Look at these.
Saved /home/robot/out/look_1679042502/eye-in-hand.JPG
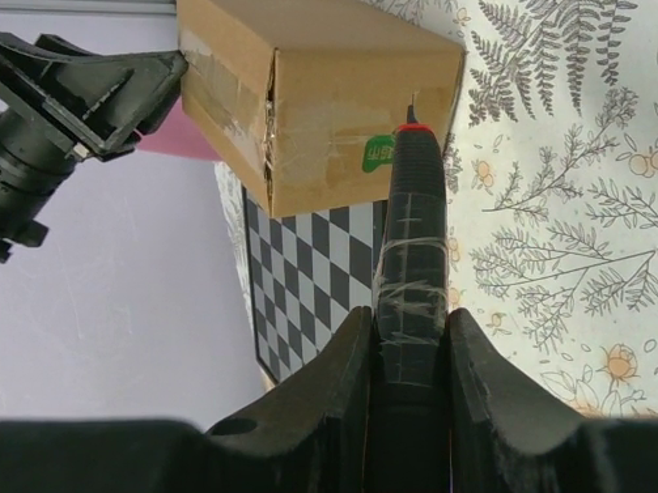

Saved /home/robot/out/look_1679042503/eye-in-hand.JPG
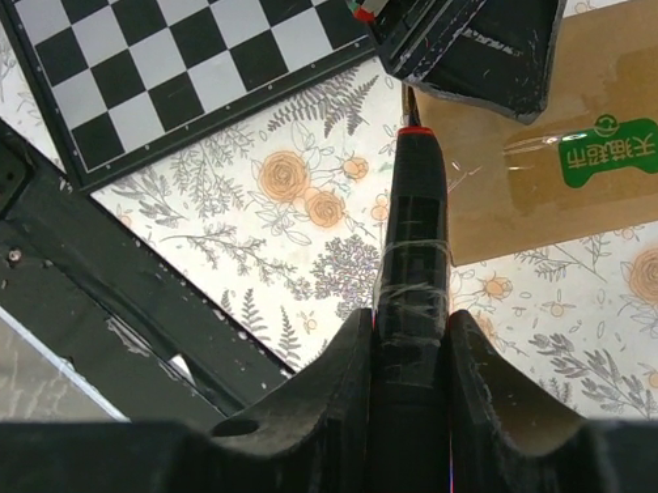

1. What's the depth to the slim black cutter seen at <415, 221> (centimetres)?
14.9cm.
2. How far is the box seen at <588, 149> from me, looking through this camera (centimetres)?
22.4cm.
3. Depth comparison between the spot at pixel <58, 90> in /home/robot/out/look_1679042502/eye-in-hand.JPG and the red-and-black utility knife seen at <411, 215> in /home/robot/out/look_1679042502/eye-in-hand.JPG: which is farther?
The spot at pixel <58, 90> in /home/robot/out/look_1679042502/eye-in-hand.JPG.
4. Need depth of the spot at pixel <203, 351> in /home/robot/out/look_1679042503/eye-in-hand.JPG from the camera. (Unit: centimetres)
47.6cm.
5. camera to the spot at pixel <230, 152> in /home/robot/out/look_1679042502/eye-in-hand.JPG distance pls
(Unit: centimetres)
36.2cm.
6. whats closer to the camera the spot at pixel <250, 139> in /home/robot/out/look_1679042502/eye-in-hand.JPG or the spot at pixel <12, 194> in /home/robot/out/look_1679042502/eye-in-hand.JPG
The spot at pixel <250, 139> in /home/robot/out/look_1679042502/eye-in-hand.JPG.
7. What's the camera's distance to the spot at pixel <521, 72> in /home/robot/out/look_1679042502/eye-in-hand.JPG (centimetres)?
28.9cm.
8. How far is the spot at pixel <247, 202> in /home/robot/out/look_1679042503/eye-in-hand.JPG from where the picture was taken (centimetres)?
45.9cm.
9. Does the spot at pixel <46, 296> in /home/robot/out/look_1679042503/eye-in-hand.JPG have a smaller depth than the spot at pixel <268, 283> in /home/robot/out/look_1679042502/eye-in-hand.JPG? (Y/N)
Y.
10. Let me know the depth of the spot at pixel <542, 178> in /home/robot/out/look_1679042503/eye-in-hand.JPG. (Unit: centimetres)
23.0cm.
